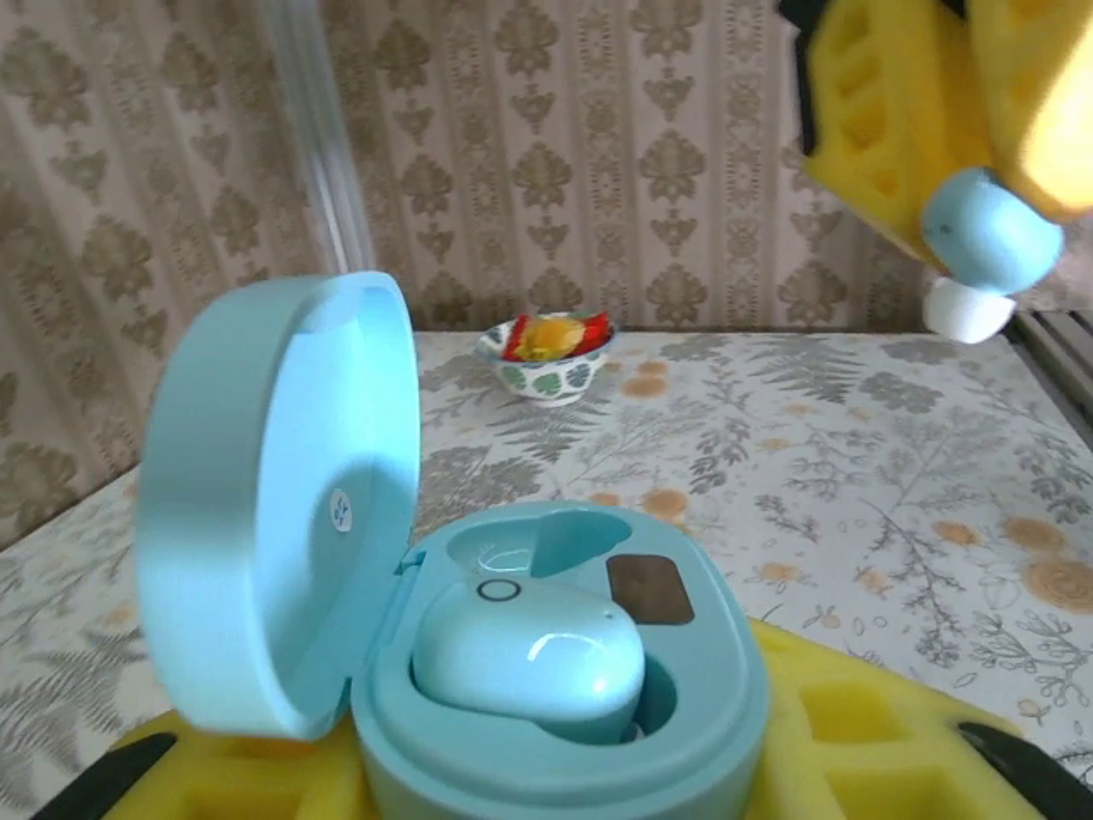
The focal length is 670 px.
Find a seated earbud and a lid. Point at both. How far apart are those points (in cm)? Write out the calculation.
Seated earbud: at (549, 653), depth ≈ 5.6 cm
Lid: at (279, 468), depth ≈ 6.3 cm
Gap across the image ≈ 3.0 cm
Depth gap = 6.3 - 5.6 = 0.7 cm
Distance = sqrt(gap across the image^2 + depth gap^2) = sqrt(3.0^2 + 0.7^2) = 3.1 cm
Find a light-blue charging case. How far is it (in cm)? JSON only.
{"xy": [286, 588], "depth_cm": 6.2}
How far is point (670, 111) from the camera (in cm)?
65.3
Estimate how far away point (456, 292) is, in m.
0.82
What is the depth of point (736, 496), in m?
0.42
